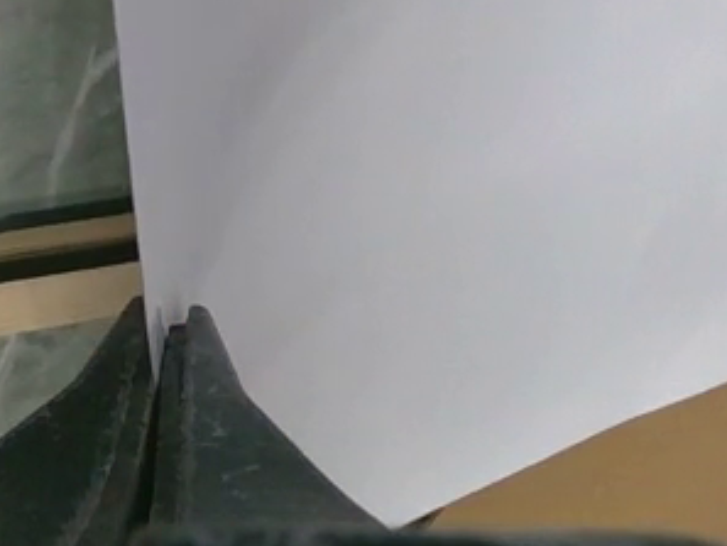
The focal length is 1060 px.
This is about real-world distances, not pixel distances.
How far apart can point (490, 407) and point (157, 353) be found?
20.3 cm

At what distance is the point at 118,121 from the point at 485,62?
0.284ft

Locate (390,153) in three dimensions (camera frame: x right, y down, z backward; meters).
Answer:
(0.006, -0.028, -0.249)

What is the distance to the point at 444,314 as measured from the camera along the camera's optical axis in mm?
283

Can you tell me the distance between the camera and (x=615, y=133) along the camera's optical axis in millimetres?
280

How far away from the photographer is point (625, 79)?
0.272m

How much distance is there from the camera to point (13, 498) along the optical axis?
0.256 feet

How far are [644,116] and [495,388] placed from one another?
8.5 centimetres

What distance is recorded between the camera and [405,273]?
0.884 feet

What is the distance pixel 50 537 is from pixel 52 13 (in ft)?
0.572

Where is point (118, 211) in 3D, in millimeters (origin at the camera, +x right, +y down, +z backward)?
(-61, -15, -256)

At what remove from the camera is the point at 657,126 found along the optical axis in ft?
0.939

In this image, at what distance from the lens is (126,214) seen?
258 mm

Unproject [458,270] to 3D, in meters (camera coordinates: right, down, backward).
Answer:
(0.023, -0.001, -0.277)

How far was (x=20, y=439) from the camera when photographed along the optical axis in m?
0.093

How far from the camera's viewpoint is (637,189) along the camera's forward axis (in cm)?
29.5
